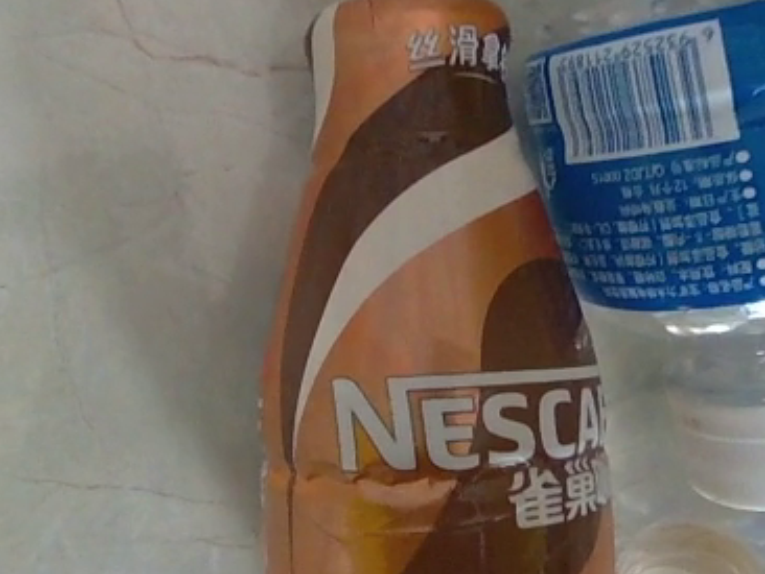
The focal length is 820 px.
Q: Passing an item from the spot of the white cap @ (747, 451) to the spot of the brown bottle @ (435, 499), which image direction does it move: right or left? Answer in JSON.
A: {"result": "left"}
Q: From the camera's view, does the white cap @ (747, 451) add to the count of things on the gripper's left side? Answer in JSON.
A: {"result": "no"}
